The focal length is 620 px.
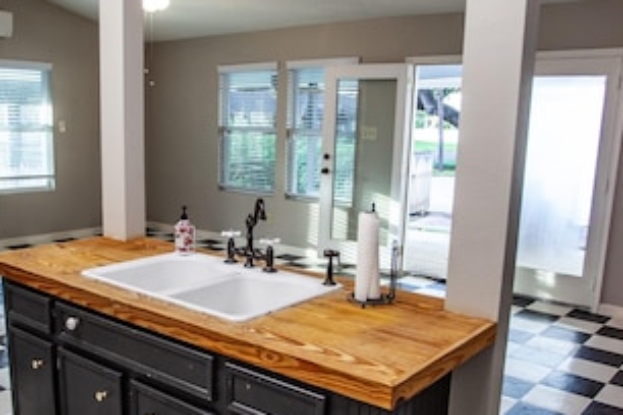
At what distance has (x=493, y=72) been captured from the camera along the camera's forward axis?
5.79ft

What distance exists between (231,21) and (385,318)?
5080 millimetres

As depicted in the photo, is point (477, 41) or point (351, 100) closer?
point (477, 41)

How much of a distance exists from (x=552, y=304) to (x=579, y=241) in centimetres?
54

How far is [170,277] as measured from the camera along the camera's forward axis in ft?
8.03

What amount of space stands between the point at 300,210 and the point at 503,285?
185 inches

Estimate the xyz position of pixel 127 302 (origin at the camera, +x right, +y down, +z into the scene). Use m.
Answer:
(-0.58, 0.30, 1.87)

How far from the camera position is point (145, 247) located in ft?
8.81

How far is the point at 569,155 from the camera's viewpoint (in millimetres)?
5015

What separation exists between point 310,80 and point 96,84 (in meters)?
2.47

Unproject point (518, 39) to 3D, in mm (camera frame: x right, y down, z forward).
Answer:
(532, -434, 1732)

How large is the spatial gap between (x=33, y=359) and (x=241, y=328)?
1.14 m

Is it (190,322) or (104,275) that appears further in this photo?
(104,275)

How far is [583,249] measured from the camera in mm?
4981

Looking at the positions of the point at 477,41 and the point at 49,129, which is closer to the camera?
the point at 477,41

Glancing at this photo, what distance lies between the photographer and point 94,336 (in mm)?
2023

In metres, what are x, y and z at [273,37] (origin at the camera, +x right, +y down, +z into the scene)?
(-0.41, -1.71, 6.45)

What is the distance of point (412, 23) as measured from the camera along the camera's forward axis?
18.4 feet

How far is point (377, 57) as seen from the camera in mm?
5809

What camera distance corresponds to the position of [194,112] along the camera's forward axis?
7186 mm

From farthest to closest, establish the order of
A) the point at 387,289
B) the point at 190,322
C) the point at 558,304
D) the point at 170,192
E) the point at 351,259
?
the point at 170,192 > the point at 351,259 > the point at 558,304 > the point at 387,289 > the point at 190,322

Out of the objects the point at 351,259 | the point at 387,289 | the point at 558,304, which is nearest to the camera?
the point at 387,289

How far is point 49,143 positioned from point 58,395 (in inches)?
194
